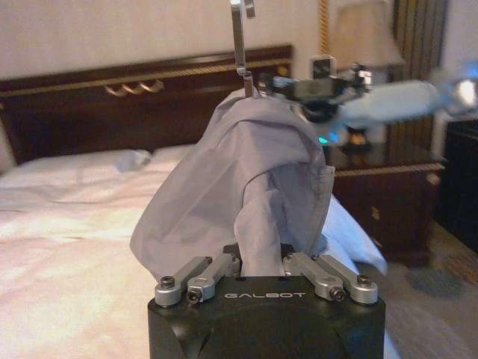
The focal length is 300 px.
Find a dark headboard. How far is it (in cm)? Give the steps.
Location: (62, 114)
Edge pixels: (117, 66), (127, 147)
Span in pixels = √((127 - 117)² + (147 - 66)²) = 82 px
Physical span ≈ 50.2 cm
Distance from the camera = focal length · physical span / span in pixels = 300 · 50.2 / 82 = 183.7 cm
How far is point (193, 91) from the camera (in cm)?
181.0
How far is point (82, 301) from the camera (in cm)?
67.1
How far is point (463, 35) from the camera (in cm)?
168.9
